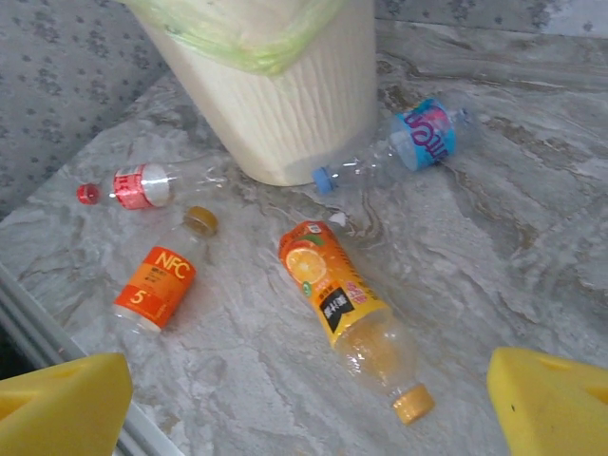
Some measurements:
The real width of the NFC bottle located at x=154, y=286 is roughly 6 cm.
The physical length of the NFC bottle located at x=154, y=286 comes to roughly 16 cm.
The distance from the red-labelled bottle located at x=137, y=185 to the NFC bottle located at x=154, y=286 is 17 cm.
Comparing how far the orange juice bottle located at x=332, y=293 and the blue-labelled bottle located at x=419, y=137 are from the camera, the nearer is the orange juice bottle.
